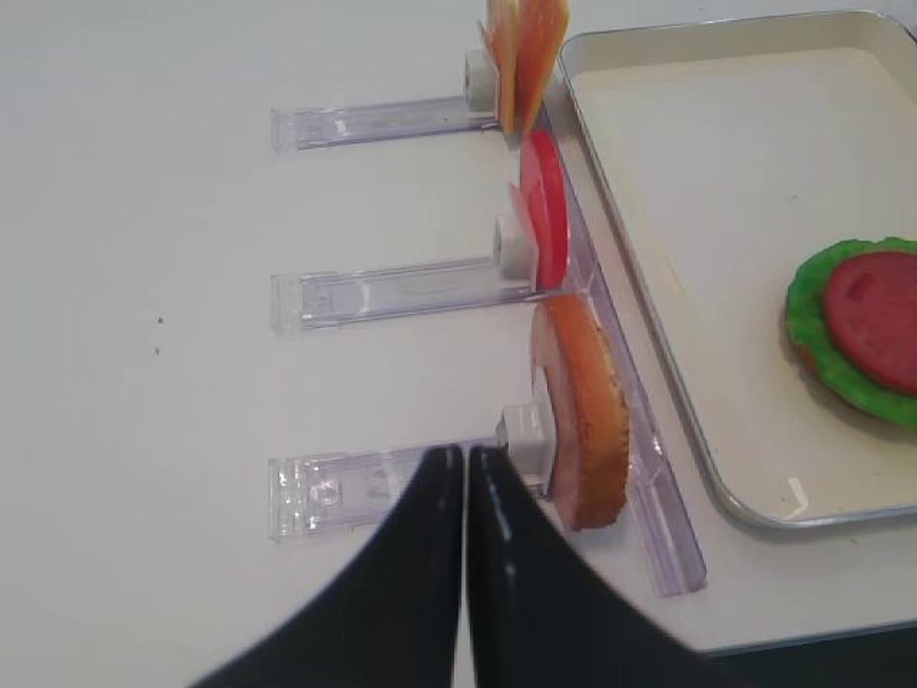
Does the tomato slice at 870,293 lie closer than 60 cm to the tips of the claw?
Yes
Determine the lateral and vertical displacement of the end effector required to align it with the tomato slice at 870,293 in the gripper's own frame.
16.4 cm to the right and 2.6 cm down
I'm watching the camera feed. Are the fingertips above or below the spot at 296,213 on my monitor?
Below
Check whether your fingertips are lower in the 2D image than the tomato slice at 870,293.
Yes
